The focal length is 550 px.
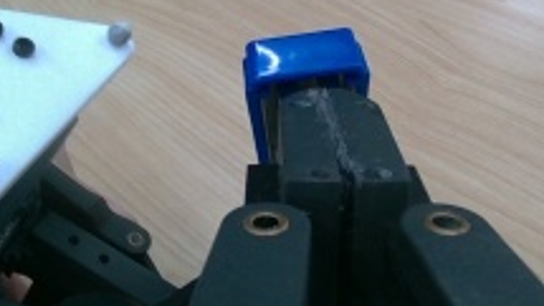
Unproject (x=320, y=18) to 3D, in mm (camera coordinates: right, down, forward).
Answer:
(32, -90, 363)

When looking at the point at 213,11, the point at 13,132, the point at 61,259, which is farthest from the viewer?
the point at 213,11

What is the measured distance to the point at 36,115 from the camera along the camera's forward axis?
105 millimetres

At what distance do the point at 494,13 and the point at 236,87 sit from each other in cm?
17.7

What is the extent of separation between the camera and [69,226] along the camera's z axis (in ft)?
0.53

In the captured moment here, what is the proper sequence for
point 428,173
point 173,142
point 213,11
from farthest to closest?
1. point 213,11
2. point 173,142
3. point 428,173

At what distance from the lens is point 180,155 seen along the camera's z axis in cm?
28.2

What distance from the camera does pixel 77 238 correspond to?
0.16 metres

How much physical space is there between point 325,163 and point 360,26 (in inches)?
11.23

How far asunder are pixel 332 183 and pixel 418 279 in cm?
1.9

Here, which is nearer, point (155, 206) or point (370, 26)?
point (155, 206)

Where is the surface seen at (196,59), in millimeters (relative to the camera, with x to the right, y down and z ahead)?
(-47, -59, 341)

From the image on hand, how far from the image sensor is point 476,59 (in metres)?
0.32

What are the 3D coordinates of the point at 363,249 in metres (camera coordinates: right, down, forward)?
(0.013, 0.014, 0.081)

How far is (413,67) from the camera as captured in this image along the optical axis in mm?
317

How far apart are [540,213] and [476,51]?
122 millimetres

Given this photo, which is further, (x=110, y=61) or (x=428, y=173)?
(x=428, y=173)

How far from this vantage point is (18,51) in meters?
0.11

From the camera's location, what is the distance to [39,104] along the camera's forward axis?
0.11 meters

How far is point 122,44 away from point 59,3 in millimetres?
316

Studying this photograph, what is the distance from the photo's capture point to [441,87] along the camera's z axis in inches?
11.88

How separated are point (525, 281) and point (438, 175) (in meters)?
0.20
